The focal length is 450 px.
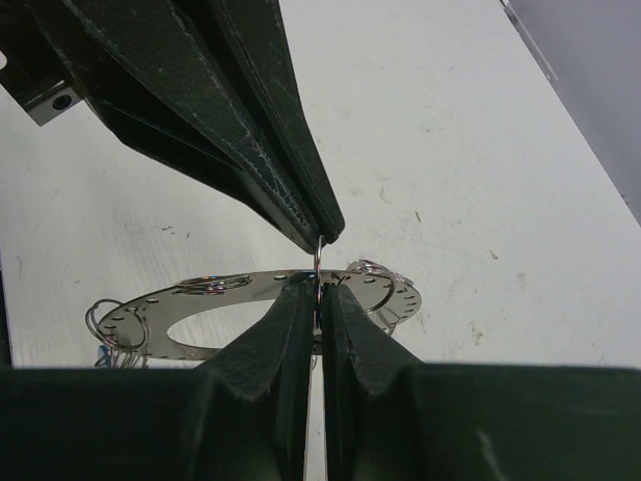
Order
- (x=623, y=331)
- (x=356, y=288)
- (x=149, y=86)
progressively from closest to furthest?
(x=149, y=86) < (x=356, y=288) < (x=623, y=331)

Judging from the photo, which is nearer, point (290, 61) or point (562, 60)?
point (290, 61)

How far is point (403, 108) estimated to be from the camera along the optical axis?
51.7cm

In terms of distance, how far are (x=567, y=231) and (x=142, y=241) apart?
1.547ft

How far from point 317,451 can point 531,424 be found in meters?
0.316

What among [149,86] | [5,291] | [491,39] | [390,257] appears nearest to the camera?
[149,86]

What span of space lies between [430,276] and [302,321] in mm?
329

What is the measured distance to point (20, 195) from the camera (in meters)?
0.318

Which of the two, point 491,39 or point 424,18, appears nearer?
point 424,18

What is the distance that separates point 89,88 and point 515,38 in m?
0.734

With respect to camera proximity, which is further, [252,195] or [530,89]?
[530,89]

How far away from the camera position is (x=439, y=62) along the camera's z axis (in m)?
0.586

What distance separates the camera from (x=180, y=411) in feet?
0.116

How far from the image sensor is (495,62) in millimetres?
638

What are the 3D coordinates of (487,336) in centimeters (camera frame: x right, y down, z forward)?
(15.6, 8.9, 41.8)

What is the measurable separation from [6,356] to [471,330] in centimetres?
35.8

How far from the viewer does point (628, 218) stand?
0.596 metres

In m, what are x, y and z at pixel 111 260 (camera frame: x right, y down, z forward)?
(-0.148, 0.014, 0.321)

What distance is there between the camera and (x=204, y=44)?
10.4cm

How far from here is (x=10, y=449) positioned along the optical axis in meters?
0.031

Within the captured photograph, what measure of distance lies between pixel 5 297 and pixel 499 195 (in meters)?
0.473

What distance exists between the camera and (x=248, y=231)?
37.2 centimetres

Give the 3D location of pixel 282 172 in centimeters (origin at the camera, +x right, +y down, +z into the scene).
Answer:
(-1.1, -1.9, 12.5)
